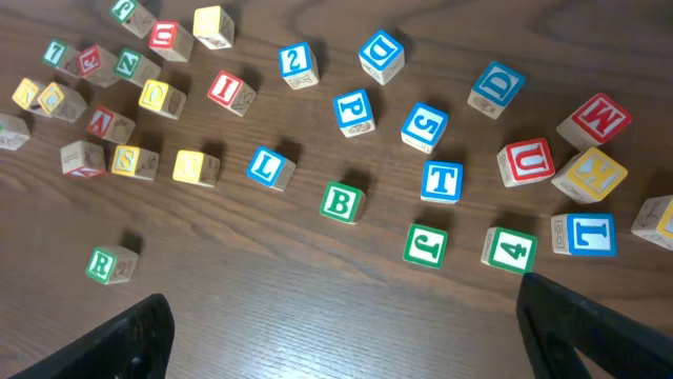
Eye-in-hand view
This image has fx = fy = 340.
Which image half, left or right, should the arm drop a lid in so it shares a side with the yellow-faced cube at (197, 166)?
Left.
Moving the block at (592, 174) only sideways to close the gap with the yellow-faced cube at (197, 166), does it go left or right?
Left.
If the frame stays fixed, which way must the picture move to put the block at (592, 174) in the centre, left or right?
Left.
